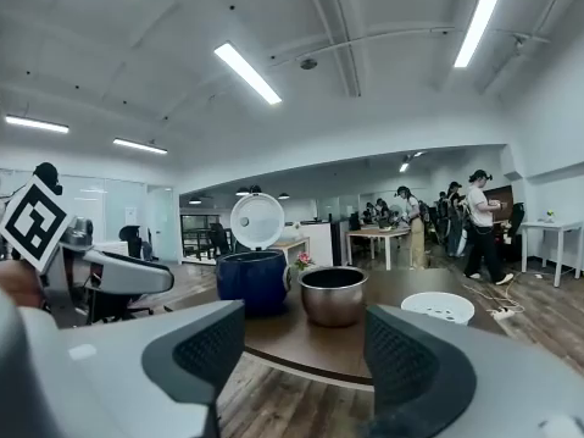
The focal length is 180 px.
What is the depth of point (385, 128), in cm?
295.5
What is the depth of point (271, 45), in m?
2.108
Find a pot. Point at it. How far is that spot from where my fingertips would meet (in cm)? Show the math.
Where the fingertips would meet: pixel (290, 300), depth ≈ 10.7 cm
Pot: pixel (333, 295), depth ≈ 48.8 cm
Ahead = object depth - fingertip depth = 48.8 - 10.7 = 38.1 cm
Right of the fingertips ≈ 9.5 cm
Down from the fingertips ≈ 17.6 cm
Straight-line distance = √(ahead² + right² + down²) = √(38.1² + 9.5² + 17.6²) = 43.0 cm
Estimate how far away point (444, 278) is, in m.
0.714
